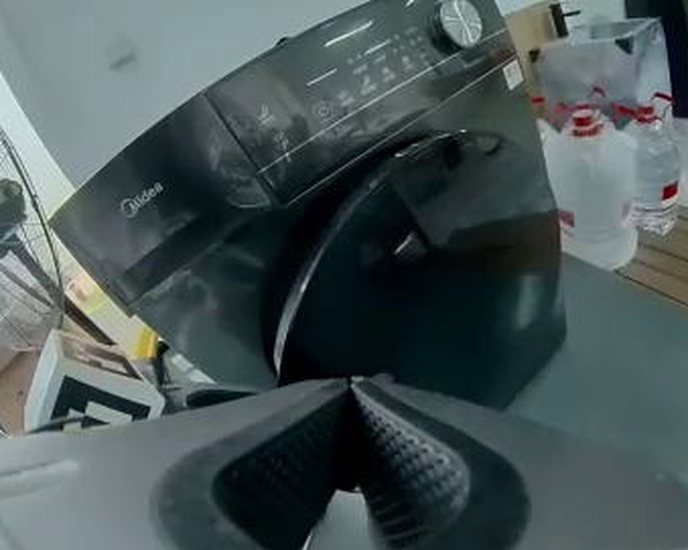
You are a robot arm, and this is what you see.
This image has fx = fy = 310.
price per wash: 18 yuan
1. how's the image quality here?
it's a bit soft and low-res, with wide-angle distortion bending the straight edges.
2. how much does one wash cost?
one wash costs 18 yuan.
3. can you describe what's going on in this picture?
a dark front-loading washing machine with a round door and a control dial fills most of the view, tilted at an angle. clear plastic bottles with red caps stand to the right, and part of a wire-caged fan shows on the left. the gripper's two textured fingers poke in from the bottom.
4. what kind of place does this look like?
an indoor room with pale walls
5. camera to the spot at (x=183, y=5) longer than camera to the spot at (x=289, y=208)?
Yep.
